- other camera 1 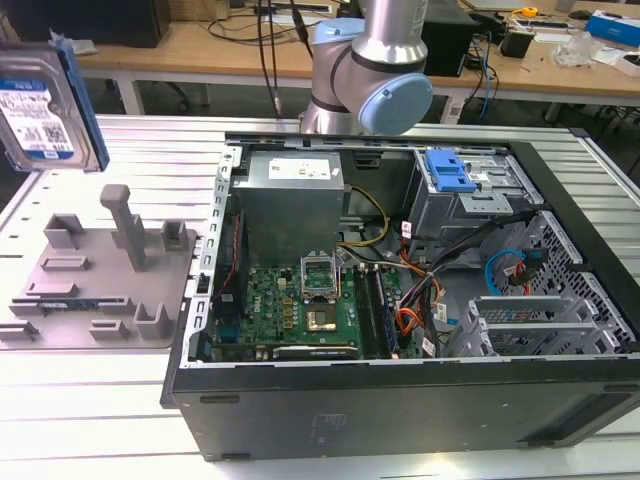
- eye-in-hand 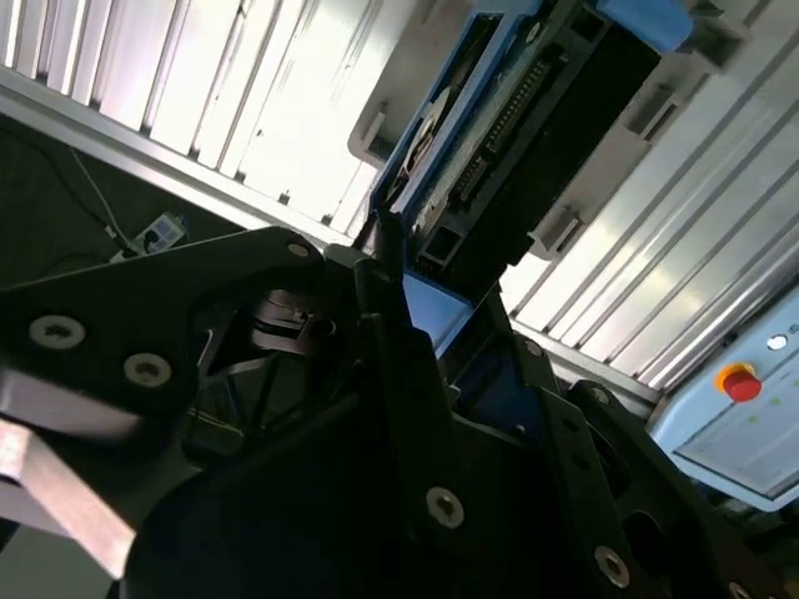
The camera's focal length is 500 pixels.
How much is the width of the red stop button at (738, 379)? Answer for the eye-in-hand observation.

32 mm

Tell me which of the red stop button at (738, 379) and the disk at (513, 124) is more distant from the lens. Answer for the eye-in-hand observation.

the red stop button

